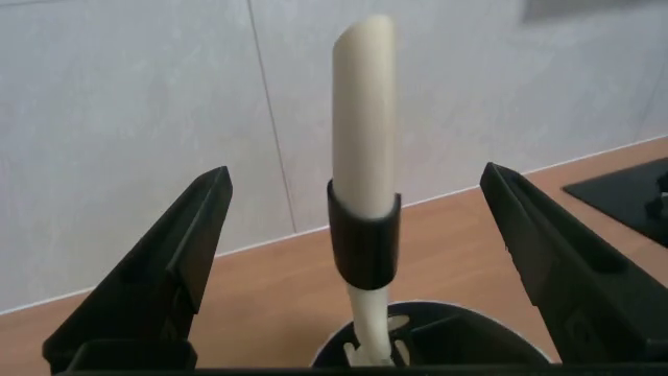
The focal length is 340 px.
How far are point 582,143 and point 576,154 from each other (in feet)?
0.08

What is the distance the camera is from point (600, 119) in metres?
0.69

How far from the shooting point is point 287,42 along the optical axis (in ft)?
1.45

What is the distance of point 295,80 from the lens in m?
0.47

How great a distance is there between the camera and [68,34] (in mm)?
373

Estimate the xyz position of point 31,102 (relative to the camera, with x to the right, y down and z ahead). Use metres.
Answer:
(-0.345, -0.101, 0.391)

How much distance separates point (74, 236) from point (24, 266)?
8.0 centimetres

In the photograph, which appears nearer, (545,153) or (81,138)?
(81,138)

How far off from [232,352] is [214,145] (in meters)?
0.27

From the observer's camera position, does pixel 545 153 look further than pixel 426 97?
Yes

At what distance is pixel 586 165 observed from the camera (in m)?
0.70

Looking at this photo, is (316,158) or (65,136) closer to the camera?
(65,136)

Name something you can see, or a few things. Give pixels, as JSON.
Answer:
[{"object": "cream-handled utensil", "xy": [363, 115]}]

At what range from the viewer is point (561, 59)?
587 millimetres

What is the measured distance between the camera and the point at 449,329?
0.677 ft

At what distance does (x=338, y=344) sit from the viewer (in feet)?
0.65

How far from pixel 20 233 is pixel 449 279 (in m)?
0.58

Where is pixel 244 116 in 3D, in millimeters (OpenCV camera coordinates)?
(-120, -102, 470)
